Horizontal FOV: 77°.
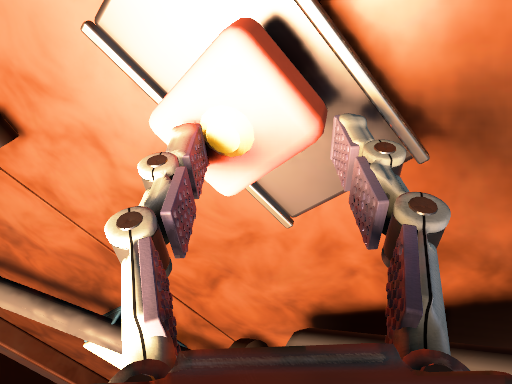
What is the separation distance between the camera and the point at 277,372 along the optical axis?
51mm

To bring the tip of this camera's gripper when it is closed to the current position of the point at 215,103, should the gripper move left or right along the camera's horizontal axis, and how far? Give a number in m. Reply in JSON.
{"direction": "left", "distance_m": 0.023}

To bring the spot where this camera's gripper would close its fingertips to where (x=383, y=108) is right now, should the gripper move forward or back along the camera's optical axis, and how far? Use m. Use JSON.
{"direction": "forward", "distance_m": 0.026}

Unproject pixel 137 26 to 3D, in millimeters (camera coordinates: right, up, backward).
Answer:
(-65, 91, -179)

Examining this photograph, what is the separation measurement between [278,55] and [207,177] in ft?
0.223

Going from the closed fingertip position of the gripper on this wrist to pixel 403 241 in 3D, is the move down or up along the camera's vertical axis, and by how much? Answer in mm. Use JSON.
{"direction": "down", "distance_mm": 27}

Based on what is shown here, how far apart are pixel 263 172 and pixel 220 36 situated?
0.062m

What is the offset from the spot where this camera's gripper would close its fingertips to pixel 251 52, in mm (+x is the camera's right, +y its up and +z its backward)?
(-7, 39, 16)

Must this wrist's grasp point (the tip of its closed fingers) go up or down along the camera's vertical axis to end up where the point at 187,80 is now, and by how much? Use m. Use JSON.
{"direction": "up", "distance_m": 0.033}

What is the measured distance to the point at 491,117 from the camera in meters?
0.184

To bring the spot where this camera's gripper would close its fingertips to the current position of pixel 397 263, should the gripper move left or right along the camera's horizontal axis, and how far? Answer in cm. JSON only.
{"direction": "right", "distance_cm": 3.1}

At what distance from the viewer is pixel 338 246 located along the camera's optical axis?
10.98 inches

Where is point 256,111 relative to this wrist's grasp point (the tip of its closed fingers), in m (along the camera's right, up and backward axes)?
(-0.005, 0.020, 0.003)

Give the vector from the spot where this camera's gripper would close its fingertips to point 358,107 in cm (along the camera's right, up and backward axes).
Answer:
(5.0, 3.2, -3.6)

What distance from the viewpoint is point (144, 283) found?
0.079m

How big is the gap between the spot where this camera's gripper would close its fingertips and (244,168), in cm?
2.1

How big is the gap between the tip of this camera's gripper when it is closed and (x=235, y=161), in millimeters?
22

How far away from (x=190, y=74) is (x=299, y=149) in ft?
0.185

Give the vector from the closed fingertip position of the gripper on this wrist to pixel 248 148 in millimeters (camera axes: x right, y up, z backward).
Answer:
(-9, 6, -8)

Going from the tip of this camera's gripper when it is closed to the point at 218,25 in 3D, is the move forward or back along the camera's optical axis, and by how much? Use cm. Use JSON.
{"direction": "forward", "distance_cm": 2.8}
